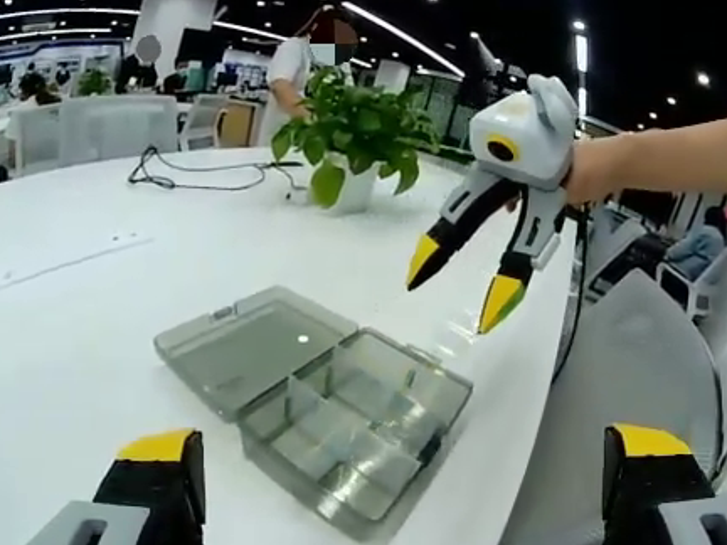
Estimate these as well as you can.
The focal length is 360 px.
<question>Which is closest to the camera between the spot at (414, 147) and the spot at (468, 523)? Tell me briefly.</question>
<answer>That would be the spot at (468, 523).</answer>
<question>Range to the spot at (137, 132)? Tell me briefly.</question>
<answer>The spot at (137, 132) sits about 95.1 centimetres away.</answer>
<question>Find the depth of the spot at (165, 243). Tell me briefly.</question>
<answer>Around 48.3 centimetres.</answer>
<question>Is the spot at (162, 177) in front of the spot at (386, 19), as seen from the camera?</question>
<answer>yes</answer>
